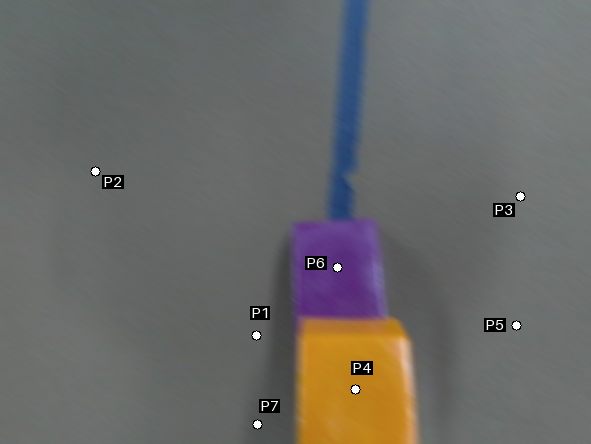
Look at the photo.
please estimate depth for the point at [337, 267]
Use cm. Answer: 17.5 centimeters
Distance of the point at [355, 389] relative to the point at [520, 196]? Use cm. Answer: 11.1 centimeters
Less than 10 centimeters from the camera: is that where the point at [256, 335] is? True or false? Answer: false
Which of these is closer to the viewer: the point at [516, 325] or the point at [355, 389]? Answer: the point at [355, 389]
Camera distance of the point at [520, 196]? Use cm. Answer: 19.5 centimeters
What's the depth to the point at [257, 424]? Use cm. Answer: 20.4 centimeters
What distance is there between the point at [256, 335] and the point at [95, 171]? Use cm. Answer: 9.7 centimeters
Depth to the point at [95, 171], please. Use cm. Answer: 21.1 centimeters
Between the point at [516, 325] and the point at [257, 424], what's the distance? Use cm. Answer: 11.4 centimeters
